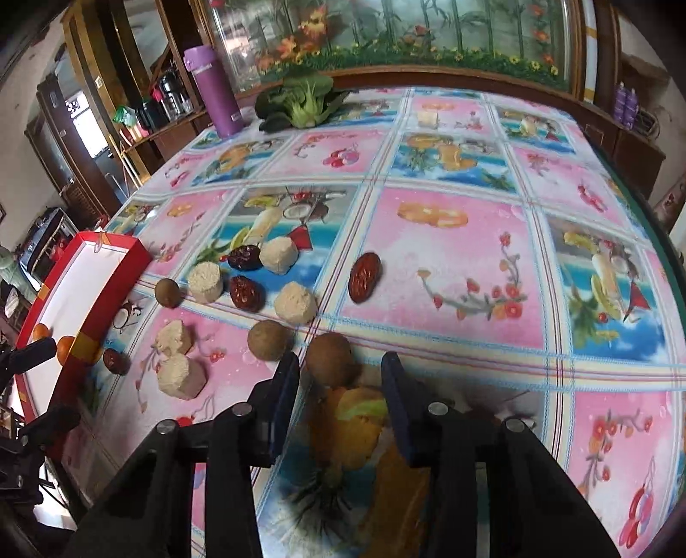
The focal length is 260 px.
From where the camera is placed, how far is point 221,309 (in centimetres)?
16.7

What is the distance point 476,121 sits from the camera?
0.292 metres

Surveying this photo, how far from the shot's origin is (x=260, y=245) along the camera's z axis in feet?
0.651

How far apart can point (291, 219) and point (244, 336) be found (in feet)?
0.348

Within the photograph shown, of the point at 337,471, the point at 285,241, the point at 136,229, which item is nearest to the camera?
the point at 337,471

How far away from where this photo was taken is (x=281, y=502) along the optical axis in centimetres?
9.1

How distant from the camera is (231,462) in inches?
2.10

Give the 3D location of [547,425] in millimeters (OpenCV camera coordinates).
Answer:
(103, 67, 87)

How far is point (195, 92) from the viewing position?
3.388 feet

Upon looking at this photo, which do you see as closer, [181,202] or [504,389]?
[504,389]

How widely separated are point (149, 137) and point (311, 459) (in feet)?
6.270

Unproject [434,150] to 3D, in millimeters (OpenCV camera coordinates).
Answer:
(103, -153, 246)

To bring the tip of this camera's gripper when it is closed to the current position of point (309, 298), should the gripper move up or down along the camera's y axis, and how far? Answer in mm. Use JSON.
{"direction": "up", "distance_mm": 32}

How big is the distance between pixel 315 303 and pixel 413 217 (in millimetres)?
98

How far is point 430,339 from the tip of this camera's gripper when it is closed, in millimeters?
47

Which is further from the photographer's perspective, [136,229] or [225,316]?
[136,229]

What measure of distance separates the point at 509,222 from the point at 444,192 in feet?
0.198

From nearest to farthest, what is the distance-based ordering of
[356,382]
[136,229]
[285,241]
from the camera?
1. [356,382]
2. [285,241]
3. [136,229]

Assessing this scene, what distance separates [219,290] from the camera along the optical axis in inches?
6.72

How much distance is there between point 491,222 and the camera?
170mm

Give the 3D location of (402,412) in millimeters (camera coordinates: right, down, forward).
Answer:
(20, 40, 78)

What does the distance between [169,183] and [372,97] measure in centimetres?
39.0

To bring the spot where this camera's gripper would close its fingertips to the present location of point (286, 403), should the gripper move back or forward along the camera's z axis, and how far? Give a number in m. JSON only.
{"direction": "back", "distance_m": 0.041}

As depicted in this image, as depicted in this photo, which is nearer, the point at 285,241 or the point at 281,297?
the point at 281,297

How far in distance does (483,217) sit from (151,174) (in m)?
2.274

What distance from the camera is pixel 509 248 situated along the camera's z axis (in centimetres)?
15.4

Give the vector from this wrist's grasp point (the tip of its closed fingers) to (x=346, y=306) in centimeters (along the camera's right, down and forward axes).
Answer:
(0.3, -2.7, 2.2)
